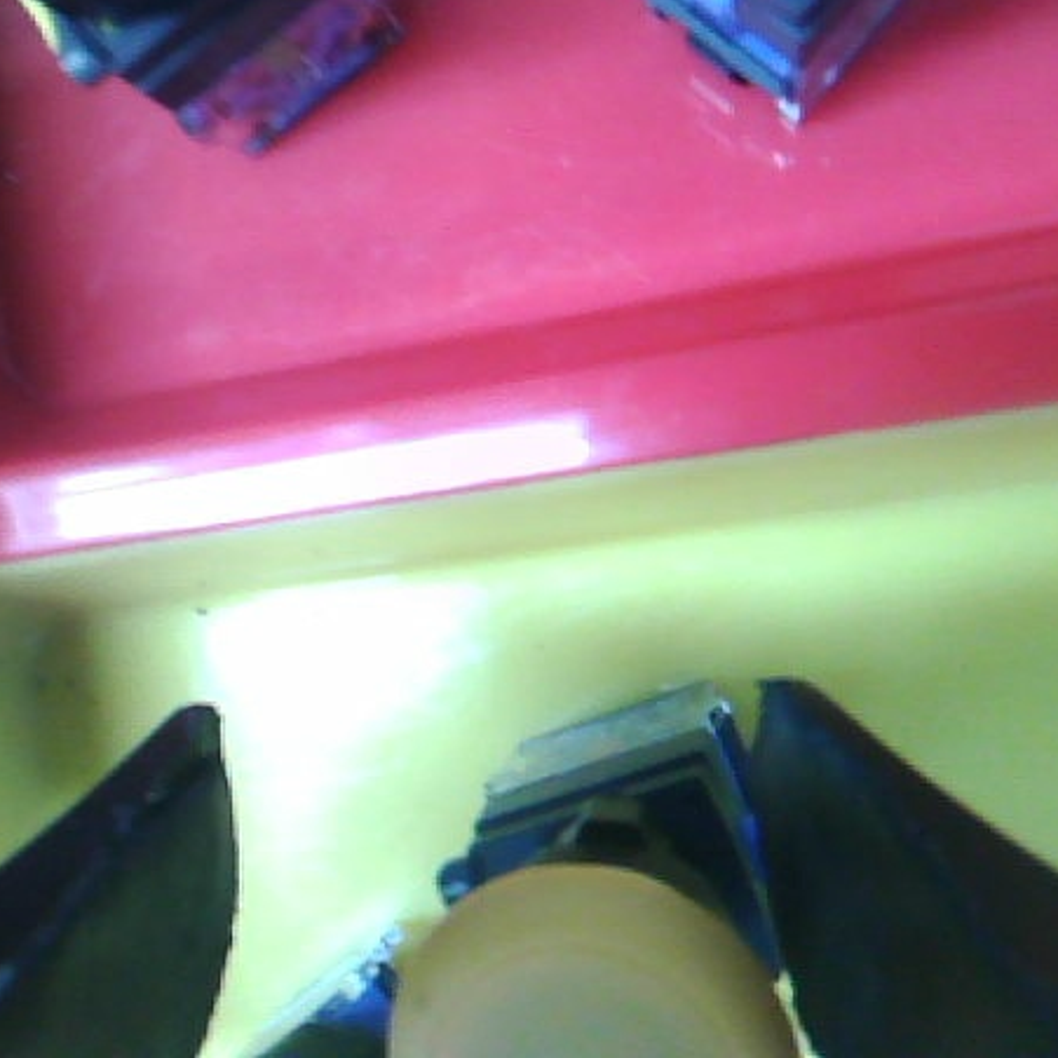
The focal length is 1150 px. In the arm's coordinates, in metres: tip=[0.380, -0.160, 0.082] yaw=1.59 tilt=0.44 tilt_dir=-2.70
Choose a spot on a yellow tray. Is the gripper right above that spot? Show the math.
Yellow tray: at (1007, 589)
Spot straight below the gripper: (589, 686)
Offset right in the picture ≈ 0.061 m
Offset up in the picture ≈ 0.015 m
Picture right, in the arm's axes = (cos(yaw), sin(yaw)) = (cos(1.59), sin(1.59)) = (-0.019, 1.000)
Picture up, in the arm's axes = (-sin(yaw), cos(yaw)) = (-1.000, -0.019)
Move = offset right × picture right + offset up × picture up = 0.061 × (-0.019, 1.000) + 0.015 × (-1.000, -0.019) = (-0.016, 0.061) m
Target = tip + move = (0.380, -0.160) + (-0.016, 0.061) = (0.364, -0.099) m
Length of the move = √((-0.016)² + 0.061²) = 0.063 m
Lined up (within 0.02 m)? 0.063 ≥ 0.02, so no
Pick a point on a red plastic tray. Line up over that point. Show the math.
Red plastic tray: at (547, 249)
Spot straight below the gripper: (589, 686)
Offset right in the picture ≈ -0.004 m
Offset up in the picture ≈ 0.069 m
Picture right, in the arm's axes = (cos(yaw), sin(yaw)) = (cos(1.59), sin(1.59)) = (-0.019, 1.000)
Picture up, in the arm's axes = (-sin(yaw), cos(yaw)) = (-1.000, -0.019)
Move = offset right × picture right + offset up × picture up = -0.004 × (-0.019, 1.000) + 0.069 × (-1.000, -0.019) = (-0.069, -0.005) m
Target = tip + move = (0.380, -0.160) + (-0.069, -0.005) = (0.311, -0.165) m
Length of the move = √((-0.069)² + (-0.005)²) = 0.069 m
Lined up before moving (within 0.02 m)? 0.069 ≥ 0.02, so no
